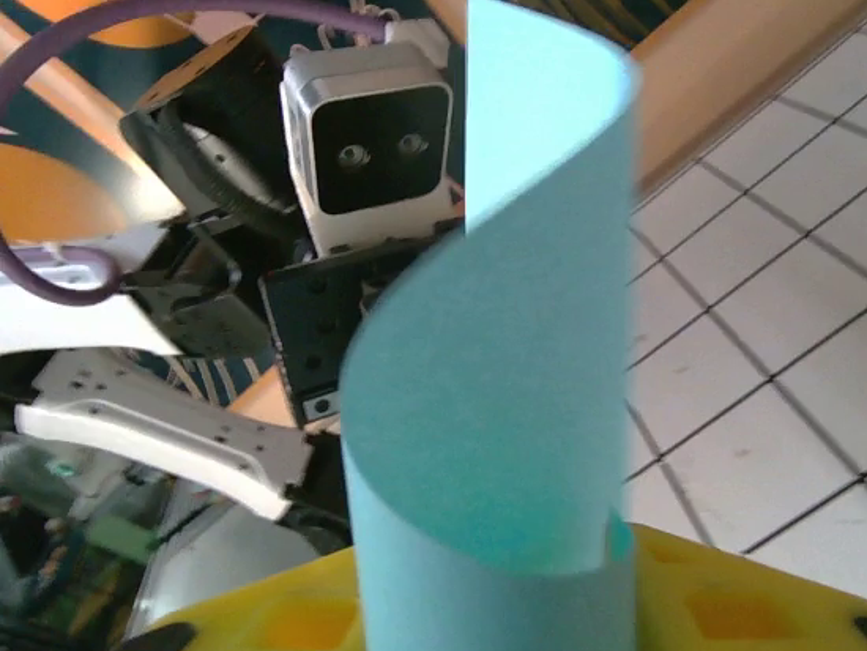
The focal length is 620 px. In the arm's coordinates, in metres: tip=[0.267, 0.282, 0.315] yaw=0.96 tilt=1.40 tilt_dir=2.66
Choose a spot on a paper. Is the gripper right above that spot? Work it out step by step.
Paper: at (481, 383)
Going straight down, the gripper lands: below the picture
Offset right in the picture: about 0.025 m
Offset up in the picture: about -0.011 m, ignoring height (the point only appears above the landing spot because of the viewpoint)
Picture right, in the arm's axes = (cos(yaw), sin(yaw)) = (cos(0.96), sin(0.96)) = (0.574, 0.819)
Picture up, in the arm's axes = (-sin(yaw), cos(yaw)) = (-0.819, 0.574)
Move = offset right * picture right + offset up * picture up = 0.025 * (0.574, 0.819) + (-0.011) * (-0.819, 0.574) = (0.023, 0.014) m
Target = tip + move = (0.267, 0.282) + (0.023, 0.014) = (0.290, 0.296) m
Length of the move = sqrt(0.023^2 + 0.014^2) = 0.027 m
Lined up (within 0.02 m)? 0.027 >= 0.02, so no
